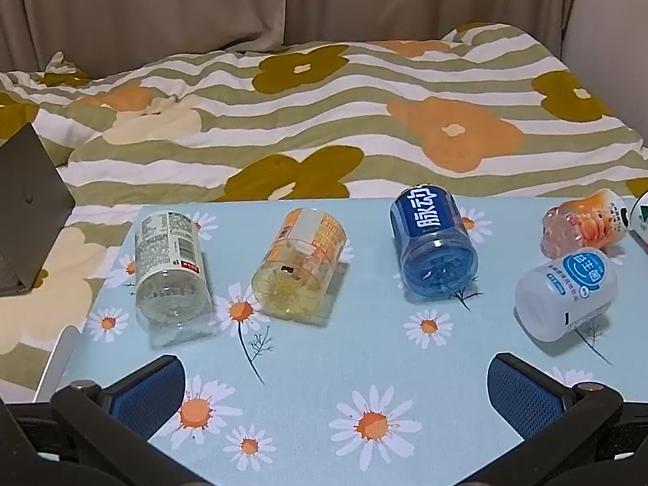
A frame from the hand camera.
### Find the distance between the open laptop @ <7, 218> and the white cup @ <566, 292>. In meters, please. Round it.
~0.79 m.

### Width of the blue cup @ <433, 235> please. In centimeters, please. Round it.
~6 cm.

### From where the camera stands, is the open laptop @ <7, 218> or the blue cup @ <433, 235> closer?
The blue cup.

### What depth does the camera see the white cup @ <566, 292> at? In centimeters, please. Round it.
~33 cm.

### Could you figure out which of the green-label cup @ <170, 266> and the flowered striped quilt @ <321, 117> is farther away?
The flowered striped quilt.

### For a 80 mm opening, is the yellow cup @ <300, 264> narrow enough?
Yep.

